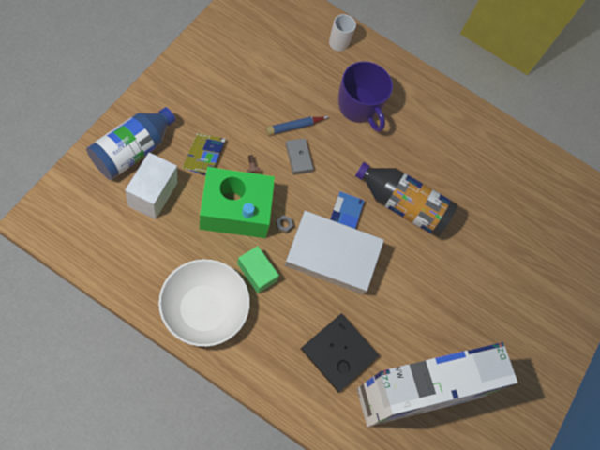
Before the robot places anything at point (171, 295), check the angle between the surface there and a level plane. 52°
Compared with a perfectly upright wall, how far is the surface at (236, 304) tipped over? 42°
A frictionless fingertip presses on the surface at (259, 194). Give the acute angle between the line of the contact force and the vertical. 0°
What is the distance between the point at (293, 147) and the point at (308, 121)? 62 millimeters
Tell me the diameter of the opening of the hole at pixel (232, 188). 43 millimeters
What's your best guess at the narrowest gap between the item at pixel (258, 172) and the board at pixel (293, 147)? 58 millimeters
